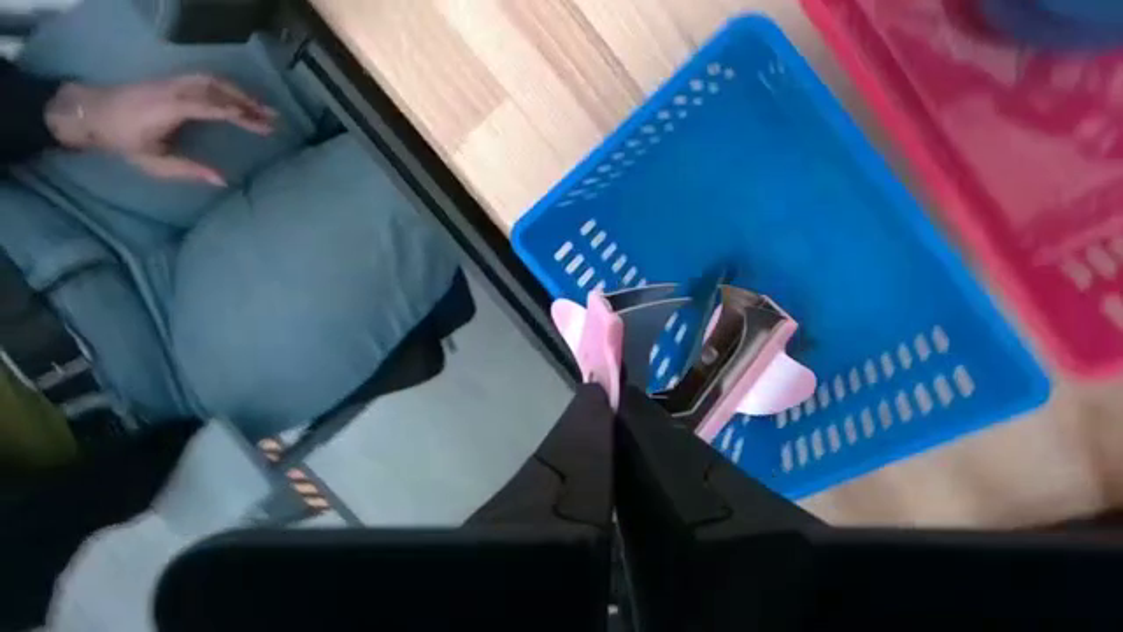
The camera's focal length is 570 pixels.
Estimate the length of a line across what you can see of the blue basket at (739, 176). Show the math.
Real size ≈ 15.5 cm
Edge pixels: (630, 119), (905, 456)
Size in pixels = √((905 - 630)² + (456 - 119)²) = 435 px
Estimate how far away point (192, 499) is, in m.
0.618
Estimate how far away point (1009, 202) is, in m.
0.205
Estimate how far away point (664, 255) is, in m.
0.259
